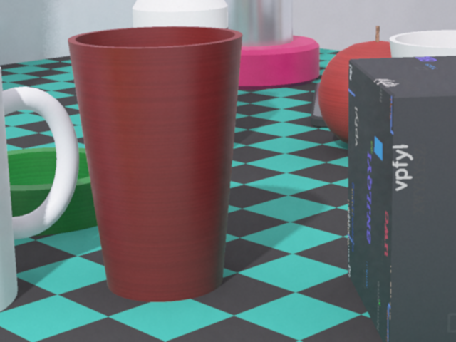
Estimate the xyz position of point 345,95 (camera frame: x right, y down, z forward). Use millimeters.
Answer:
(74, -47, 677)

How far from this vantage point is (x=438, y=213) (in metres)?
0.380

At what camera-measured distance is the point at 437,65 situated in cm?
42.9

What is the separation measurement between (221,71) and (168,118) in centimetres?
2.9

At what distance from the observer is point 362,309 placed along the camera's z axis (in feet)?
1.436

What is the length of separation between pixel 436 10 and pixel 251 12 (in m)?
3.227

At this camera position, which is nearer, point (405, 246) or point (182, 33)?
point (405, 246)

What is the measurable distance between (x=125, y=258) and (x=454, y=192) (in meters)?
0.144

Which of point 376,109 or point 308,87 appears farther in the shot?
point 308,87

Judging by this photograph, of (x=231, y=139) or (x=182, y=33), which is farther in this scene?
(x=182, y=33)

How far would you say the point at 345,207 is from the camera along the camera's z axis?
0.581m

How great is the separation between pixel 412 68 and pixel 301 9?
3.434m

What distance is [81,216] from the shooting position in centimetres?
55.1

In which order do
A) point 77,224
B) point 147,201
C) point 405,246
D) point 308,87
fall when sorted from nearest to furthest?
point 405,246
point 147,201
point 77,224
point 308,87

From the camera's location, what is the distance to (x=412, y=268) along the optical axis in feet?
1.261

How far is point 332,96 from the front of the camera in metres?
0.685

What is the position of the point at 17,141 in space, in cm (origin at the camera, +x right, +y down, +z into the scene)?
(-14.9, -2.1, 76.1)

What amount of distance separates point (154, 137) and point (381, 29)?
3.627 m

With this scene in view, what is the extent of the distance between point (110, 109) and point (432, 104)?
13.0 centimetres

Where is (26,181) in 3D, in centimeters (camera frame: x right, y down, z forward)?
(-11.7, 0.6, 62.3)

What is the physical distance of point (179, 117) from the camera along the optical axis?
42.5cm

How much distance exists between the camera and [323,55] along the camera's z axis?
113.8 centimetres

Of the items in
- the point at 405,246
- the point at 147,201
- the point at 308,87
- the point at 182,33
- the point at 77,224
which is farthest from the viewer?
the point at 308,87
